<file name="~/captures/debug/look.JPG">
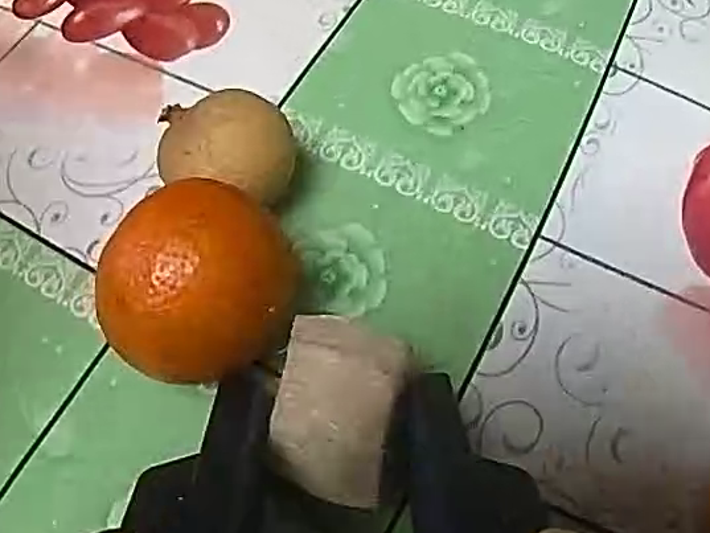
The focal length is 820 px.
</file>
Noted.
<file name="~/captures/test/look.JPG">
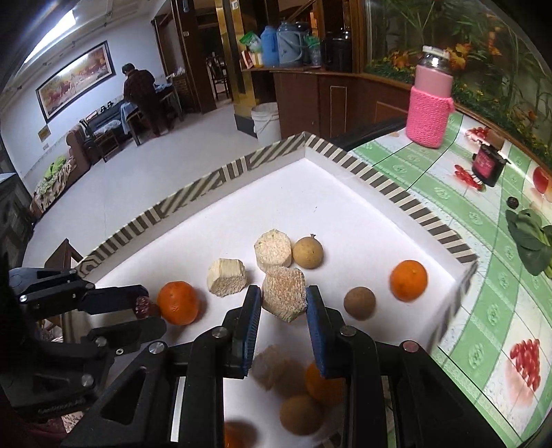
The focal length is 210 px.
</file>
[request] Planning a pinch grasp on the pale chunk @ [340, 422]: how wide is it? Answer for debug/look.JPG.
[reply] 1.7 cm
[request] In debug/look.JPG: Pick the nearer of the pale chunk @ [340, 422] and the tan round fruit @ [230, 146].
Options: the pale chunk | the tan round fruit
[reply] the pale chunk
